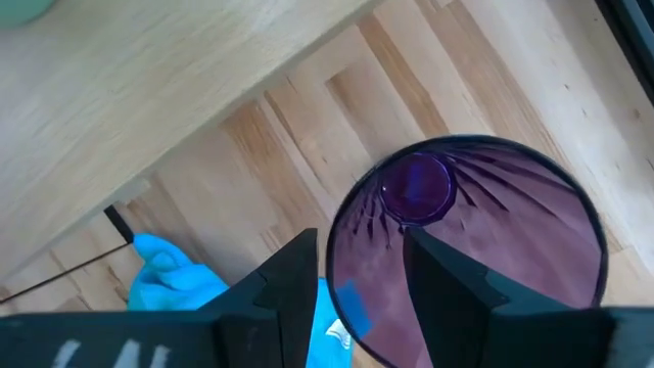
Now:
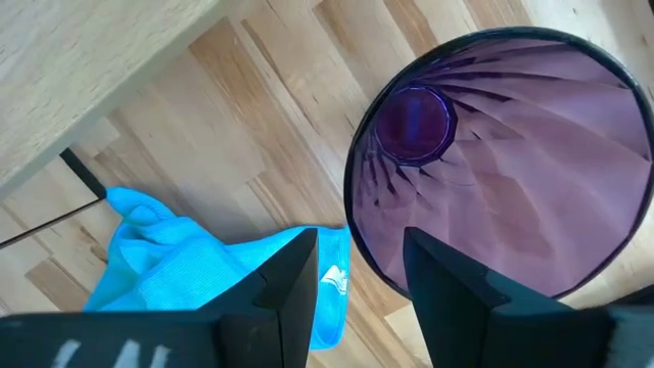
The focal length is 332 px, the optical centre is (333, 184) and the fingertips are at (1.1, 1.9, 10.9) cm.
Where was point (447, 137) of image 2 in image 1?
[448, 200]
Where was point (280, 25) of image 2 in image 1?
[297, 96]
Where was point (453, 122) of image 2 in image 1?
[454, 188]
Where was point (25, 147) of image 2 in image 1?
[71, 210]
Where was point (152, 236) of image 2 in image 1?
[169, 282]
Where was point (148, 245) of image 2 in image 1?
[165, 290]
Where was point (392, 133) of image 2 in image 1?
[397, 194]
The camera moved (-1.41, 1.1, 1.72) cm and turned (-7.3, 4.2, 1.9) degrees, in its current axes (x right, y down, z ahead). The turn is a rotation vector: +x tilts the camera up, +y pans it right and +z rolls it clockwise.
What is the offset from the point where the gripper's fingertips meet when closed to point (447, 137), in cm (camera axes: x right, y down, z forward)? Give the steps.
In image 1: (448, 200)
Lens distortion: small
Without the rotation = (448, 200) rotated by (7.3, -4.2, -1.9) degrees = (421, 154)
Shift in x = 421 − 447 = -26 px
Pixels from centre = 421 − 333 = 88 px
Depth = (focal length × move right − pixels from centre × move ahead) ÷ shift = (332 × (-1.41) − 88 × 1.72) ÷ (-26) = (-468.12 − 151.36) ÷ (-26) = -619.48 ÷ (-26) = 23.8 cm
Right of the camera = (x − centre x) × depth ÷ focal length = (447 − 333) × 23.8 ÷ 332 = 8.2 cm
Down from the camera = (y − centre y) × depth ÷ focal length = (137 − 184) × 23.8 ÷ 332 = -3.4 cm
Offset = (right, down, depth) − fingertips = (8.2, -3.4, 23.8) − (1.1, 1.9, 10.9) = (7.1, -5.3, 12.9) cm
Between the fingers? no
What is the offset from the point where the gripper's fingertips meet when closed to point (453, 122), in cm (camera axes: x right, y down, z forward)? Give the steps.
In image 1: (454, 188)
Lens distortion: small
Without the rotation = (454, 188) rotated by (7.3, -4.2, -1.9) degrees = (427, 142)
Shift in x = 427 − 453 = -26 px
Pixels from centre = 427 − 333 = 94 px
Depth = (focal length × move right − pixels from centre × move ahead) ÷ shift = (332 × (-1.41) − 94 × 1.72) ÷ (-26) = (-468.12 − 161.68) ÷ (-26) = -629.8 ÷ (-26) = 24.2 cm
Right of the camera = (x − centre x) × depth ÷ focal length = (453 − 333) × 24.2 ÷ 332 = 8.7 cm
Down from the camera = (y − centre y) × depth ÷ focal length = (122 − 184) × 24.2 ÷ 332 = -4.5 cm
Offset = (right, down, depth) − fingertips = (8.7, -4.5, 24.2) − (1.1, 1.9, 10.9) = (7.6, -6.4, 13.3) cm
Between the fingers? no
